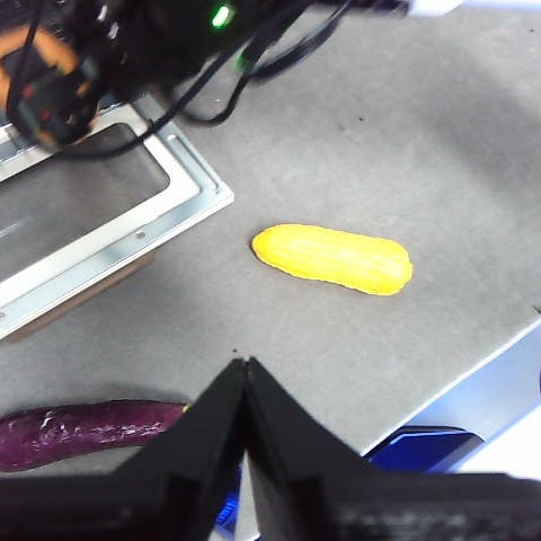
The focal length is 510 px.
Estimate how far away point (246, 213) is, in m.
0.49
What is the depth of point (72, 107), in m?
0.31
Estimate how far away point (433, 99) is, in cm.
54.4
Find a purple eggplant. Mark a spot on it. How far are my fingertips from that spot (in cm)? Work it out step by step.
Where the fingertips would meet: pixel (248, 394), depth: about 12.3 cm
Purple eggplant: pixel (30, 438), depth: about 36.2 cm
Ahead = object depth - fingertip depth = 36.2 - 12.3 = 23.9 cm
Right of the fingertips: about -15.1 cm
Down from the fingertips: about 8.9 cm
Total distance = sqrt(ahead^2 + right^2 + down^2) = sqrt(23.9^2 + (-15.1)^2 + 8.9^2) = 29.6 cm
